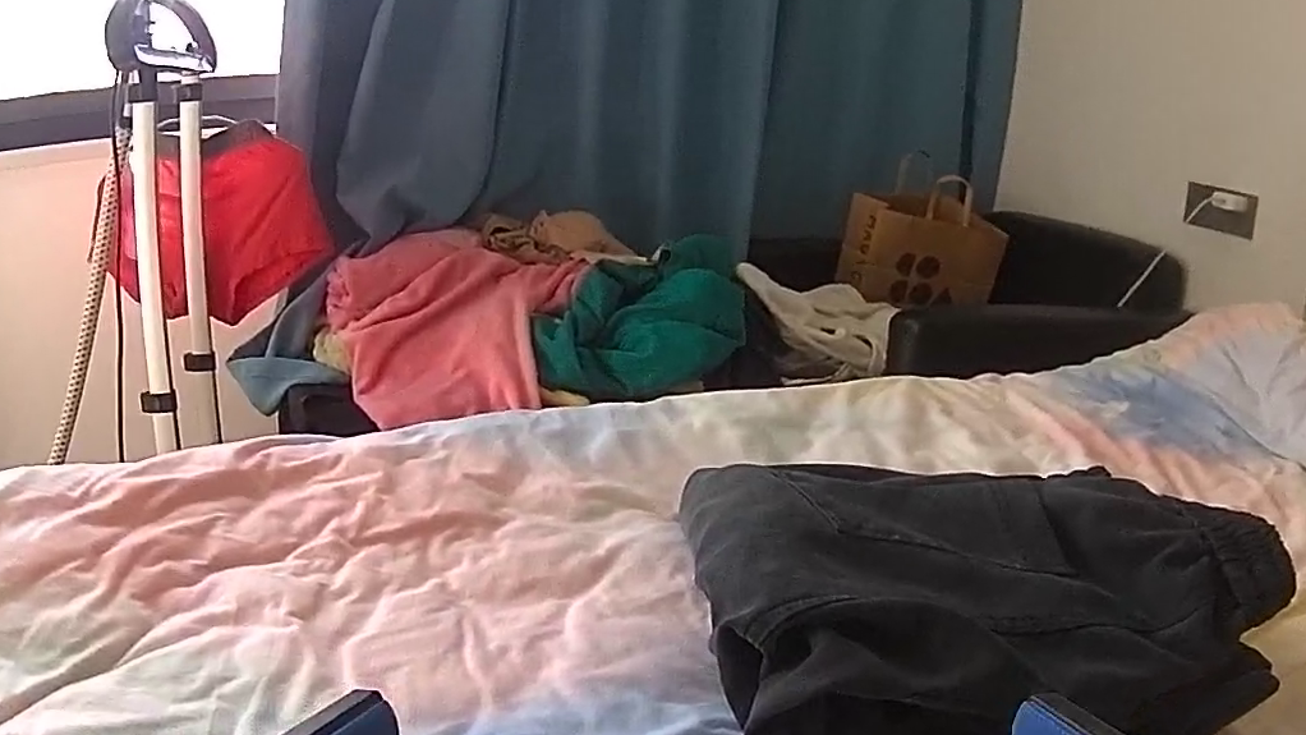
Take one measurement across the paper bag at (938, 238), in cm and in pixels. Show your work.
Real span: about 33.8 cm
Opposite edges: (847, 216), (1002, 255)
Apparent span = sqrt((1002 - 847)^2 + (255 - 216)^2) = 160 px
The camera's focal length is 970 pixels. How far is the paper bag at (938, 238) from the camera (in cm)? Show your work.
Depth = focal length * real span / apparent span = 970 * 33.8 / 160 = 204.9 cm
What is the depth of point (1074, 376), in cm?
111.4
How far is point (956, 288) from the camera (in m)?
1.96
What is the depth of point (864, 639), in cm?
44.0
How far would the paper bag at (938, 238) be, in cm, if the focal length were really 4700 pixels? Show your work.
Depth = focal length * real span / apparent span = 4700 * 33.8 / 160 = 992.9 cm
